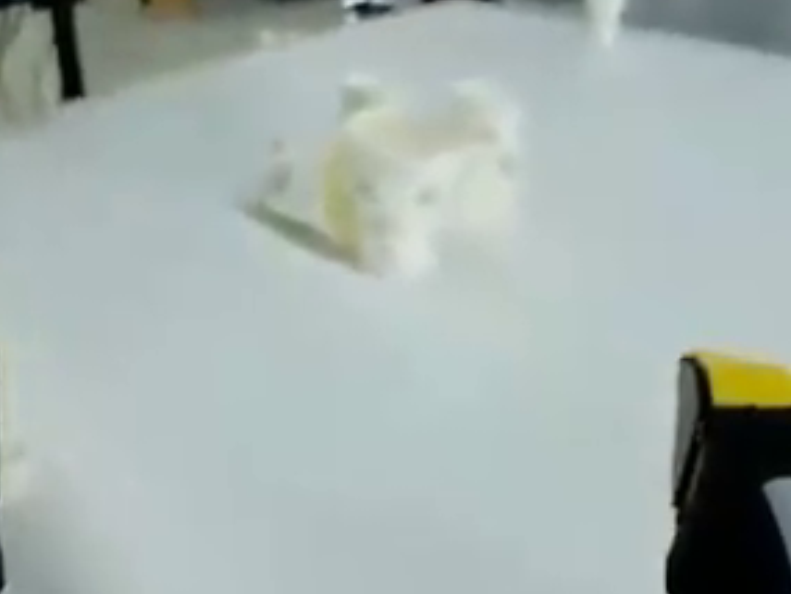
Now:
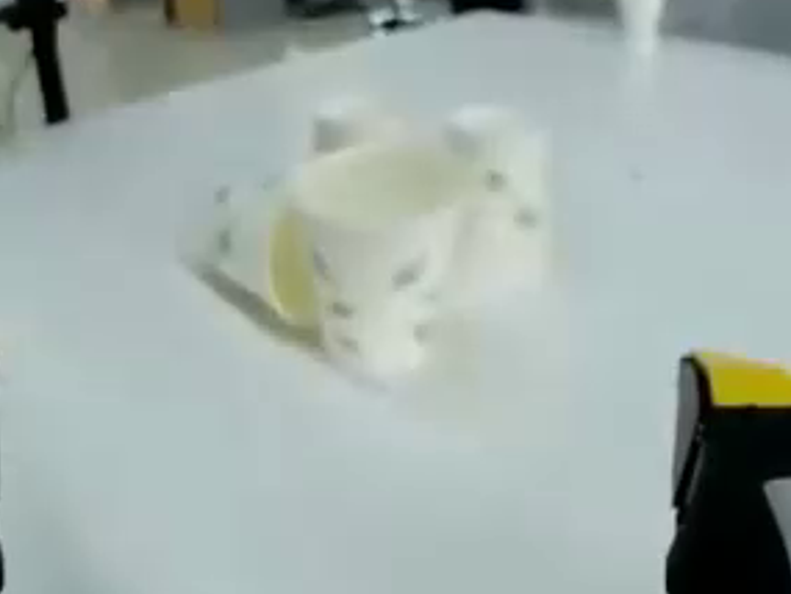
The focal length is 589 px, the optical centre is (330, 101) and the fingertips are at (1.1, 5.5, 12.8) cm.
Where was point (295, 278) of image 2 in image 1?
[342, 205]
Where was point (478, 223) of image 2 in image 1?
[473, 181]
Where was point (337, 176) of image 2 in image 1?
[372, 128]
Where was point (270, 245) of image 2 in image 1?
[323, 179]
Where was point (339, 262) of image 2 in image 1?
[383, 190]
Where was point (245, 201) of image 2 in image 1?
[298, 148]
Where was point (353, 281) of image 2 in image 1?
[391, 204]
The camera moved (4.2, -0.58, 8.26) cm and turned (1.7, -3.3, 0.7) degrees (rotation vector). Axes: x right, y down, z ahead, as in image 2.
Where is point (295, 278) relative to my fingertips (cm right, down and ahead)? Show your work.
Match in image 1: (342, 205)
Lens distortion: small
Corrected for the turn = (342, 205) rotated by (-1.7, 3.3, -0.7) degrees = (378, 223)
Shift in x = 378 - 295 = 83 px
Pixels from centre = 378 - 330 = 48 px
Depth = (focal length * move right - pixels from centre * move ahead) / shift = (589 * 4.2 - 48 * 8.26) / 83 = (2473.8 - 396.48) / 83 = 2077.32 / 83 = 25.0 cm
Right of the camera ~ -1.5 cm
Down from the camera ~ 7.8 cm
From the fingertips = (right, down, depth) - fingertips = (-1.5, 7.8, 25.0) - (1.1, 5.5, 12.8) = (-2.6, 2.3, 12.2) cm
Would the fingertips close on that exact spot? no
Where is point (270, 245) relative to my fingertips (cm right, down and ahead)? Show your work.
Match in image 1: (323, 179)
Lens distortion: small
Corrected for the turn = (323, 179) rotated by (-1.7, 3.3, -0.7) degrees = (358, 197)
Shift in x = 358 - 270 = 88 px
Pixels from centre = 358 - 330 = 28 px
Depth = (focal length * move right - pixels from centre * move ahead) / shift = (589 * 4.2 - 28 * 8.26) / 88 = (2473.8 - 231.28) / 88 = 2242.52 / 88 = 25.5 cm
Right of the camera ~ -2.6 cm
Down from the camera ~ 6.4 cm
From the fingertips = (right, down, depth) - fingertips = (-2.6, 6.4, 25.5) - (1.1, 5.5, 12.8) = (-3.7, 0.9, 12.7) cm
Would the fingertips close on that exact spot? no
